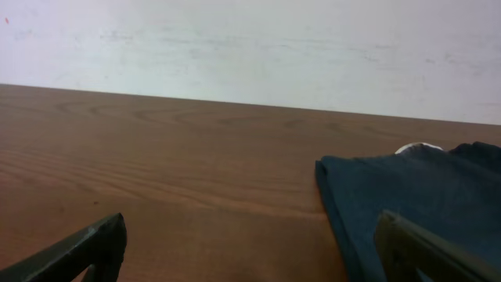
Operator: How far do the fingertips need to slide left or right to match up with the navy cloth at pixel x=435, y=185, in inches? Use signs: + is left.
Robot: -9.0
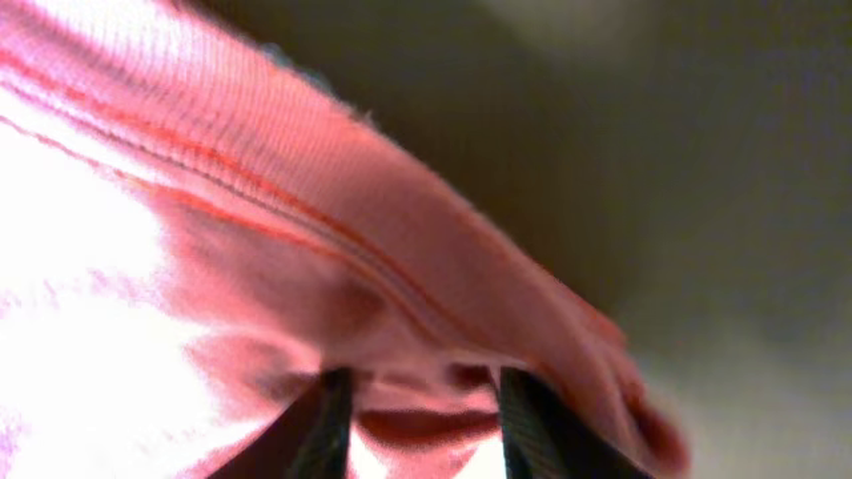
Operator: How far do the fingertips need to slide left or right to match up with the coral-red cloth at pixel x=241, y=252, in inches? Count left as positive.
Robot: +1.5
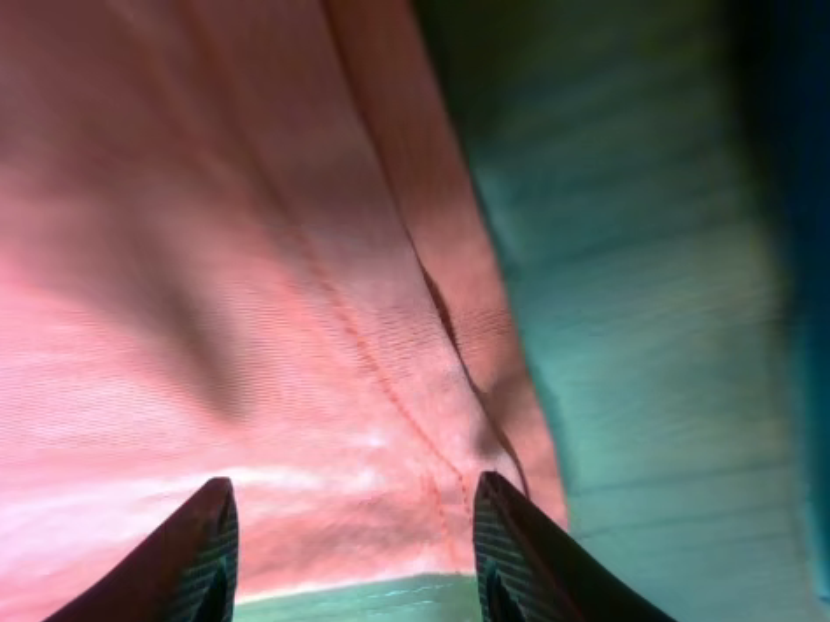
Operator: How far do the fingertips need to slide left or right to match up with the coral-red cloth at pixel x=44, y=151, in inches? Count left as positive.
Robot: +1.4
